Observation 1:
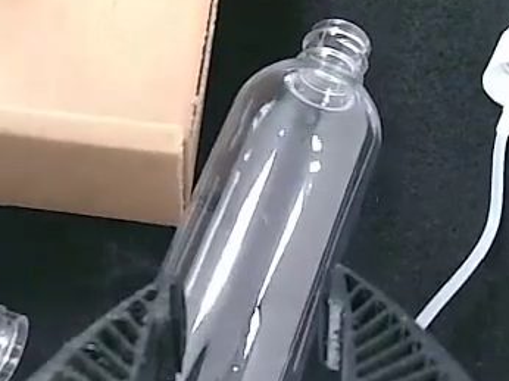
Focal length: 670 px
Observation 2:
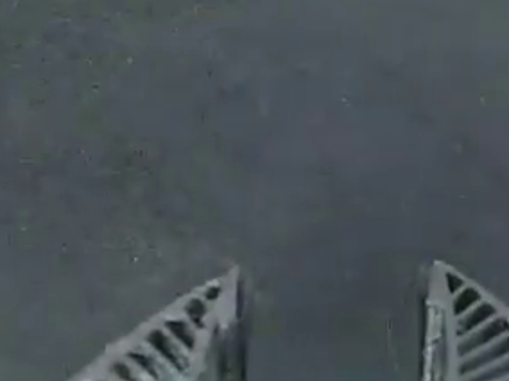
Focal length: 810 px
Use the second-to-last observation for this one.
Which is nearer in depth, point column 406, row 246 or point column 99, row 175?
Point column 99, row 175.
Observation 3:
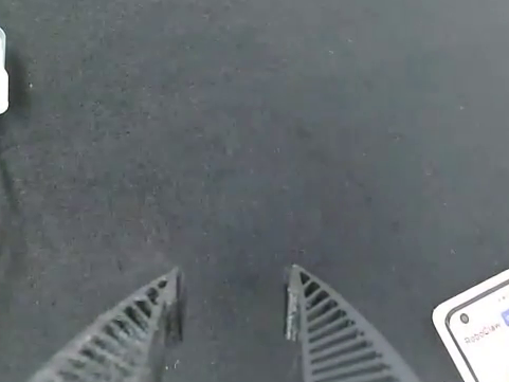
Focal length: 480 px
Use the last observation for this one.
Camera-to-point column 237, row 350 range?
215 millimetres.
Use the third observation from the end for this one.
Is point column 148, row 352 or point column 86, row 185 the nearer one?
Point column 148, row 352.
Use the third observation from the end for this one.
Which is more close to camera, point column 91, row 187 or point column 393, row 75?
Point column 91, row 187.
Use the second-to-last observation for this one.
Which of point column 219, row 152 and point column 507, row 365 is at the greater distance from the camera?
Point column 219, row 152.
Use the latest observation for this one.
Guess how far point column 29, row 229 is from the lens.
212 millimetres.
